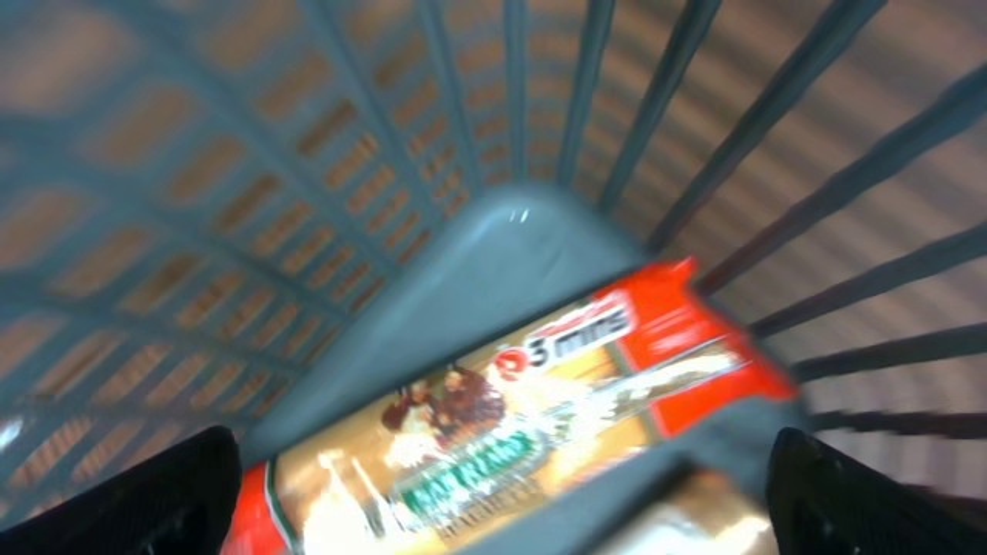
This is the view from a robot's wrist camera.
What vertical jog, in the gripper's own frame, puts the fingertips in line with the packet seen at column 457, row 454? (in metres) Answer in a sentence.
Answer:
It's 0.110 metres down.
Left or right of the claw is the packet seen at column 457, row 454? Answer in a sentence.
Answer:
I'd say left.
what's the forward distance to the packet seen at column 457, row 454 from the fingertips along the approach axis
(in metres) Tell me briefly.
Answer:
0.109 metres.
